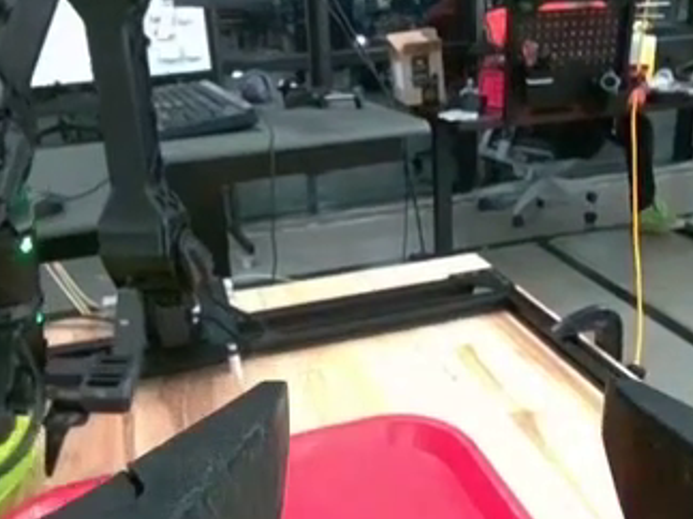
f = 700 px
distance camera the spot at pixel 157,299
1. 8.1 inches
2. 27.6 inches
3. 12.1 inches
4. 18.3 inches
2.
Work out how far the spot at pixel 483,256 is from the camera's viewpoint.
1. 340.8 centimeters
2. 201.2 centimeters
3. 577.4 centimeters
1.
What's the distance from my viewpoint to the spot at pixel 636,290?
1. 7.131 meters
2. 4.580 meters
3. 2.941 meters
3.
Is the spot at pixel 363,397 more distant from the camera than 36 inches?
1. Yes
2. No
2.
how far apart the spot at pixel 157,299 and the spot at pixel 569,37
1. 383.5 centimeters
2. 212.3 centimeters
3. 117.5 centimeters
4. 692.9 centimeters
2.
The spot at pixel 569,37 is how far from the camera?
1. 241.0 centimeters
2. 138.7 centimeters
1.
